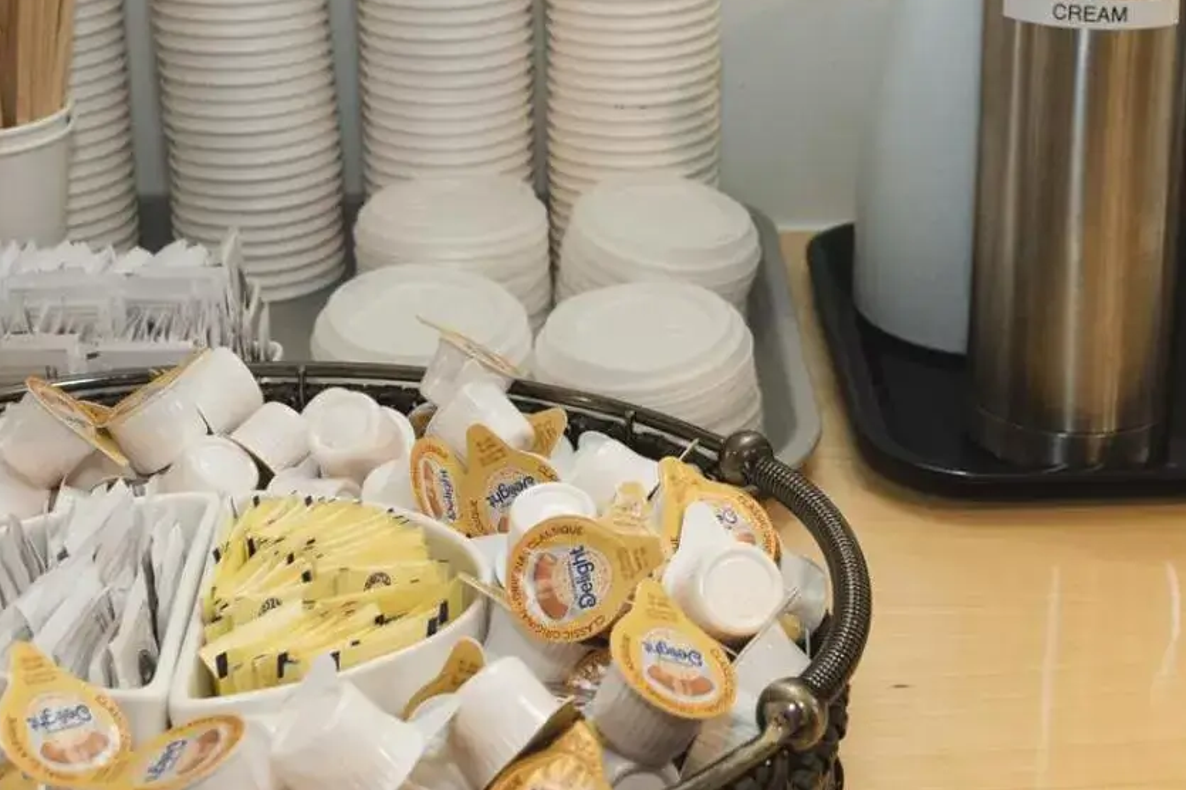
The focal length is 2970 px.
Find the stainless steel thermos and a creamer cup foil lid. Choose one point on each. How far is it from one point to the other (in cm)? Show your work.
Stainless steel thermos: pixel (1102, 78), depth ≈ 120.3 cm
Creamer cup foil lid: pixel (671, 658), depth ≈ 98.7 cm
Gap in the image plane ≈ 26.2 cm
Depth gap = 120.3 − 98.7 = 21.6 cm
Straight-line distance = √(gap in the image plane² + depth gap²) = √(26.2² + 21.6²) = 34.0 cm
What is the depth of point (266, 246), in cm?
142.6
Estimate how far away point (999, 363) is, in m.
1.26
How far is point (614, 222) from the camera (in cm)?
135.9
